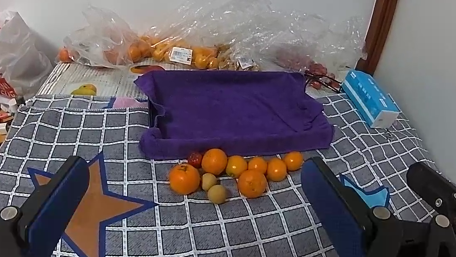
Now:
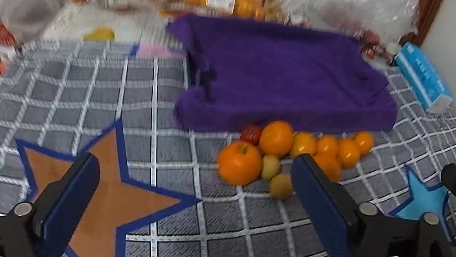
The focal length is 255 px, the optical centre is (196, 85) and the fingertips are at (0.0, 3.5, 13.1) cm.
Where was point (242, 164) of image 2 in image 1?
[184, 178]
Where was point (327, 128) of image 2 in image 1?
[261, 151]
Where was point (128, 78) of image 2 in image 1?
[107, 122]
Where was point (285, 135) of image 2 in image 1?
[220, 158]
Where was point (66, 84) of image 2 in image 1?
[62, 128]
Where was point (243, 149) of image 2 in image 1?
[184, 168]
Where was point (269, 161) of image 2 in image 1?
[206, 177]
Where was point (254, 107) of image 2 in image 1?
[195, 140]
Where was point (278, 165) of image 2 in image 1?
[215, 180]
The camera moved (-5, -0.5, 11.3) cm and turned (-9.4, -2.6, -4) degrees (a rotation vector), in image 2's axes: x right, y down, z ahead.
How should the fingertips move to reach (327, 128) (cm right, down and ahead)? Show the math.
Same point in image 1: (261, 151)
Lens distortion: too large to triangulate
Depth ≈ 29.5 cm
Right of the camera ≈ 17.0 cm
Down from the camera ≈ 5.4 cm
From the fingertips = (right, down, depth) − fingertips = (17.0, 5.4, 29.5) − (0.0, 3.5, 13.1) = (17.0, 1.9, 16.4) cm
Between the fingers? no
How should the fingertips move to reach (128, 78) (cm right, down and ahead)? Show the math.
Same point in image 1: (107, 122)
Lens distortion: small
With the camera's turn undone = (107, 122) rotated by (9.4, 2.6, 4) degrees = (120, 74)
Shift in x = 120 − 128 = -8 px, too small to triangulate
Depth ≈ 32.8 cm
Right of the camera ≈ -8.9 cm
Down from the camera ≈ -0.9 cm
From the fingertips = (right, down, depth) − fingertips = (-8.9, -0.9, 32.8) − (0.0, 3.5, 13.1) = (-8.9, -4.4, 19.7) cm
Between the fingers? no
